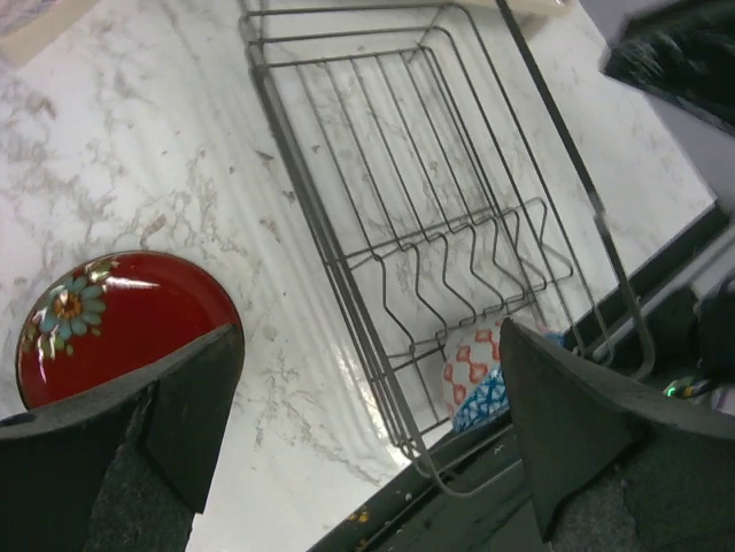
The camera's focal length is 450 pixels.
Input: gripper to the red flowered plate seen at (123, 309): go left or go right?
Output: left
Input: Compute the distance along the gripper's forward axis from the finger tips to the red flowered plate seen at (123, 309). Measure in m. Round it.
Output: 0.13
